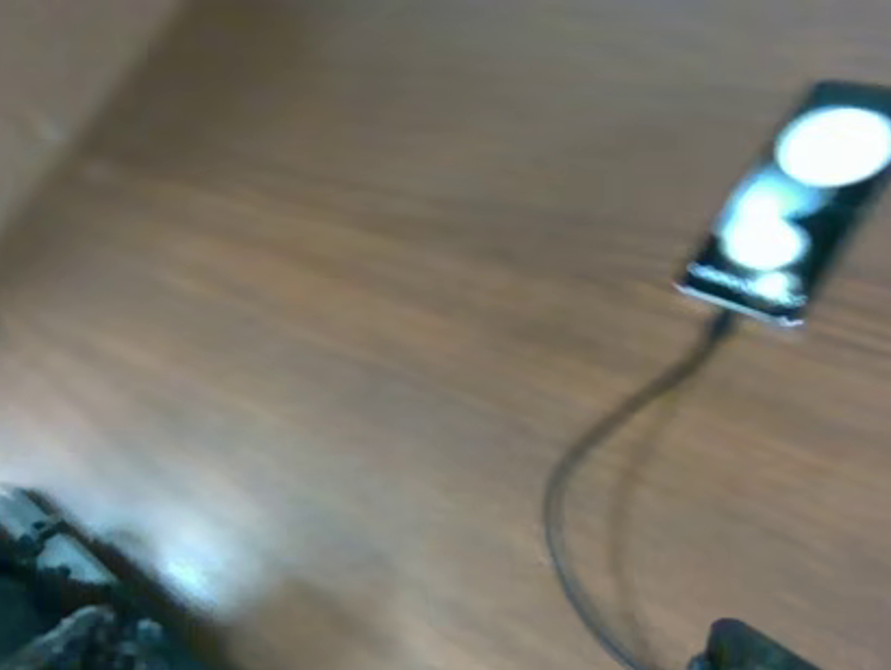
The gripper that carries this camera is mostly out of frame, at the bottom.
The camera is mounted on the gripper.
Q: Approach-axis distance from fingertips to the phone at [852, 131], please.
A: Roughly 0.369 metres ahead of the tips.
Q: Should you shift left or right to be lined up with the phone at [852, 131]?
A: Right.
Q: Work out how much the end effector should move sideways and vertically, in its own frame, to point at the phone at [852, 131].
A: It's 0.253 metres right and 0.038 metres up in the gripper's frame.
